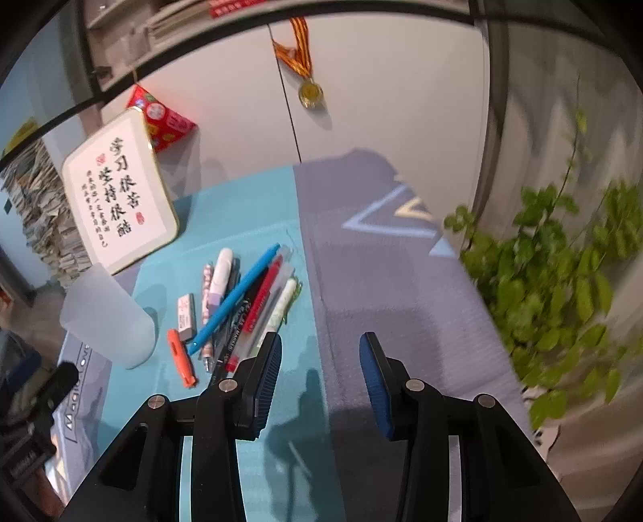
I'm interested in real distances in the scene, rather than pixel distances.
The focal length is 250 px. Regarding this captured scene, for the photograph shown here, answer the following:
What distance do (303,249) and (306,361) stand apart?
0.126 meters

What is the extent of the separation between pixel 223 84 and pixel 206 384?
1.940 feet

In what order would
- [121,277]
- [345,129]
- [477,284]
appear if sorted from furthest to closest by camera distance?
[345,129], [477,284], [121,277]

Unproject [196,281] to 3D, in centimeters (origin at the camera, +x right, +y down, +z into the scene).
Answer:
(-14.3, 0.9, 26.6)

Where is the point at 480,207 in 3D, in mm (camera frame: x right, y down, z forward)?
(560, -232, 710)

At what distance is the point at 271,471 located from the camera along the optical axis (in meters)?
0.129

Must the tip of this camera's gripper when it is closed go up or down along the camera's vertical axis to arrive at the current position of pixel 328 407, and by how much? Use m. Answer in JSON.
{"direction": "down", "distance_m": 0.058}

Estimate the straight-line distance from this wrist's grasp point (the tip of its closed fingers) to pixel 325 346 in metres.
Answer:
0.067

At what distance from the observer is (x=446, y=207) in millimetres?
701

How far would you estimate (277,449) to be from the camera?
141mm

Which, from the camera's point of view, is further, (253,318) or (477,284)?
(477,284)

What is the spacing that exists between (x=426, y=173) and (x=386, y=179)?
372 millimetres

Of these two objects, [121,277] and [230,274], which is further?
[121,277]

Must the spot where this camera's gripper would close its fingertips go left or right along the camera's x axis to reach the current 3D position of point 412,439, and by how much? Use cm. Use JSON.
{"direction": "right", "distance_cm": 2.6}

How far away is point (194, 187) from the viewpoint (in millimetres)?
611

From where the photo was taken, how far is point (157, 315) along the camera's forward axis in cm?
24.0

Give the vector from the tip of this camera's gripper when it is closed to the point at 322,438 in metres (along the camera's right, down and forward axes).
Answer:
(0.001, 0.076, 0.014)

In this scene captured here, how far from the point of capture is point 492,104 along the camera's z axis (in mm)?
432

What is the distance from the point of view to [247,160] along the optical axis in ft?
1.889

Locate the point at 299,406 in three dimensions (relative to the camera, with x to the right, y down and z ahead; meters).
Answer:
(-0.014, 0.096, 0.162)

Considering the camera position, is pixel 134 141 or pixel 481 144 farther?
pixel 481 144

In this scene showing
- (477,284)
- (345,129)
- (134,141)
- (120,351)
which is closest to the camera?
(120,351)

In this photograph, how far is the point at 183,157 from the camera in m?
0.535

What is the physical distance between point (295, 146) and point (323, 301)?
1.589 feet

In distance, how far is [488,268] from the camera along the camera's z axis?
416 millimetres

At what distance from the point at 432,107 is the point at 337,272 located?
542 millimetres

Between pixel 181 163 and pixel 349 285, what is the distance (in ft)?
1.963
